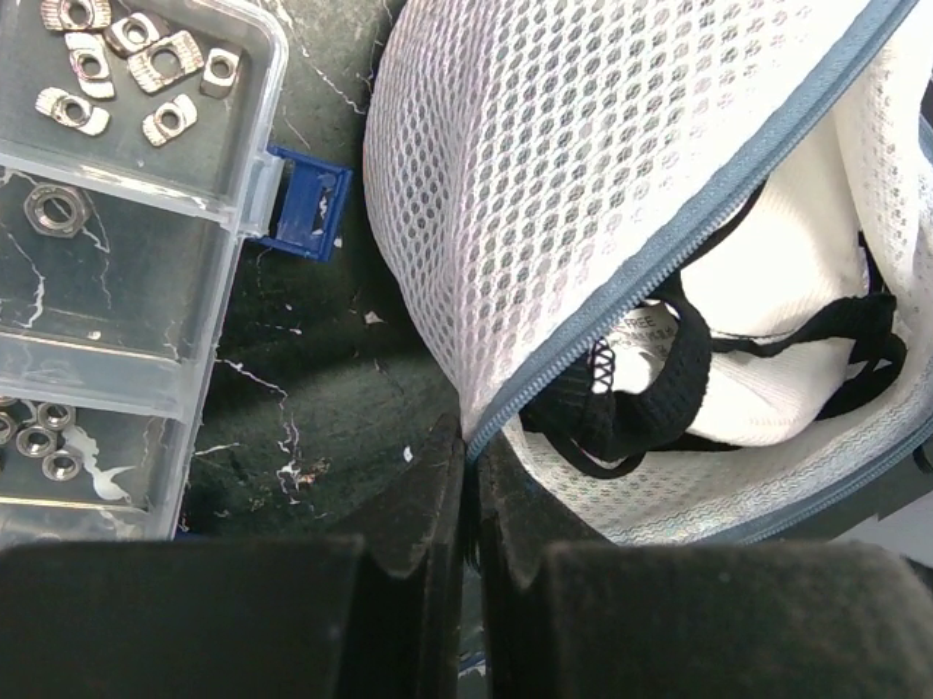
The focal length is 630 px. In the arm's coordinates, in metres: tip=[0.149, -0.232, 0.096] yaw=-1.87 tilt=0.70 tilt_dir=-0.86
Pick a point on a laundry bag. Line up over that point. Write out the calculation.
Laundry bag: pixel (678, 210)
Spot straight below the gripper: (376, 343)
Error right in the image ≈ 0.020 m
Error up in the image ≈ 0.054 m
Image right, in the arm's axes = (cos(yaw), sin(yaw)) = (cos(-1.87), sin(-1.87)) = (-0.295, -0.956)
Image up, in the arm's axes = (-sin(yaw), cos(yaw)) = (0.956, -0.295)
Move = error right * image right + error up * image up = 0.020 * (-0.295, -0.956) + 0.054 * (0.956, -0.295) = (0.046, -0.035) m
Target = tip + move = (0.149, -0.232) + (0.046, -0.035) = (0.195, -0.267) m
Distance to move = sqrt(0.046^2 + (-0.035)^2) = 0.058 m
Lined up already (within 0.02 m)? 0.058 >= 0.02, so no
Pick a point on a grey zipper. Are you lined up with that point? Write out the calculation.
Grey zipper: pixel (789, 124)
Spot straight below the gripper: (376, 343)
Error right in the image ≈ 0.037 m
Error up in the image ≈ 0.068 m
Image right, in the arm's axes = (cos(yaw), sin(yaw)) = (cos(-1.87), sin(-1.87)) = (-0.295, -0.956)
Image up, in the arm's axes = (-sin(yaw), cos(yaw)) = (0.956, -0.295)
Move = error right * image right + error up * image up = 0.037 * (-0.295, -0.956) + 0.068 * (0.956, -0.295) = (0.054, -0.055) m
Target = tip + move = (0.149, -0.232) + (0.054, -0.055) = (0.203, -0.287) m
Distance to move = sqrt(0.054^2 + (-0.055)^2) = 0.077 m
Lined up (within 0.02 m)? 0.077 >= 0.02, so no
